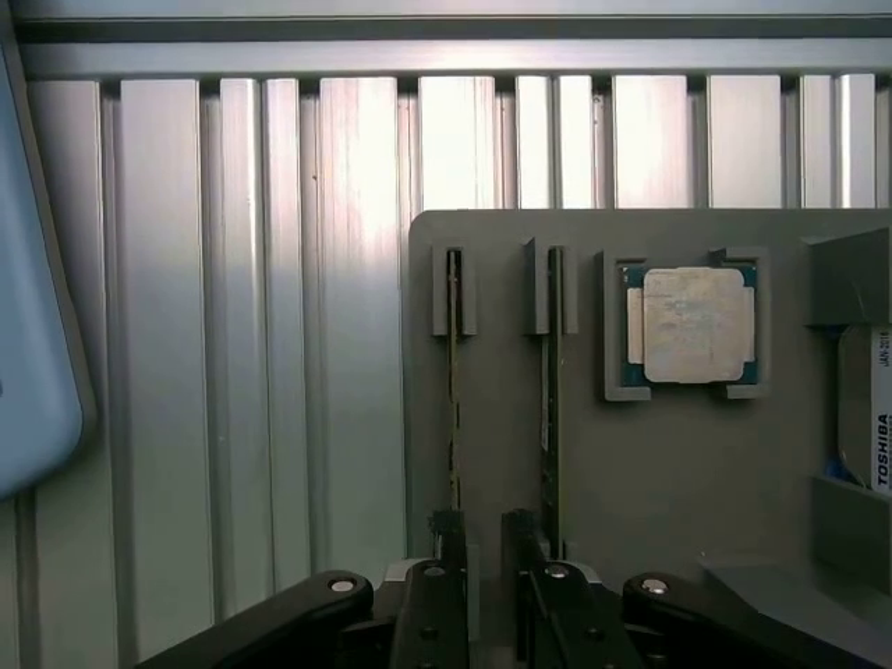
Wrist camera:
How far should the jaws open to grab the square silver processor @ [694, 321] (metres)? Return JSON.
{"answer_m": 0.05}
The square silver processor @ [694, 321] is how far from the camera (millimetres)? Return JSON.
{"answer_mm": 205}
